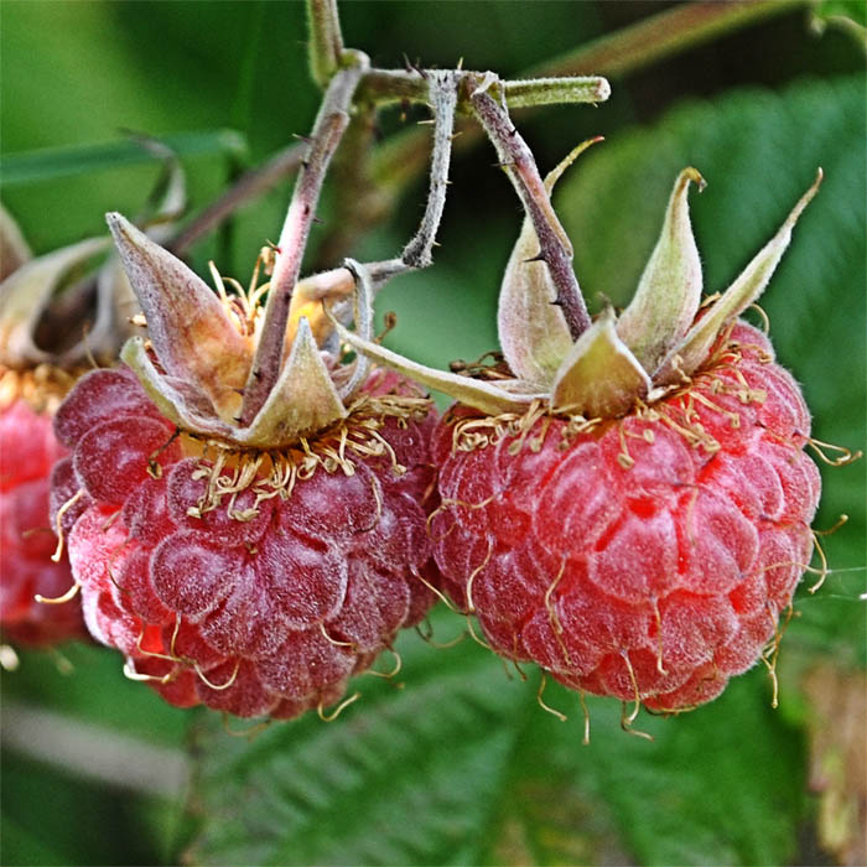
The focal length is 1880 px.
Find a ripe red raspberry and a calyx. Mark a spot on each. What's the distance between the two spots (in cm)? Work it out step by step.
Ripe red raspberry: at (623, 470), depth ≈ 7.5 cm
Calyx: at (607, 339), depth ≈ 7.4 cm
Offset in the image plane ≈ 0.5 cm
Depth offset = 7.5 − 7.4 = 0.1 cm
Straight-line distance = √(offset in the image plane² + depth offset²) = √(0.5² + 0.1²) = 0.5 cm
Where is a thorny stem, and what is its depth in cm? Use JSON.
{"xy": [300, 230], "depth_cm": 7.9}
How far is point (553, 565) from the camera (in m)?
0.076
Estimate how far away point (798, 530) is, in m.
0.077
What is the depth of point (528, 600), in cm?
7.6
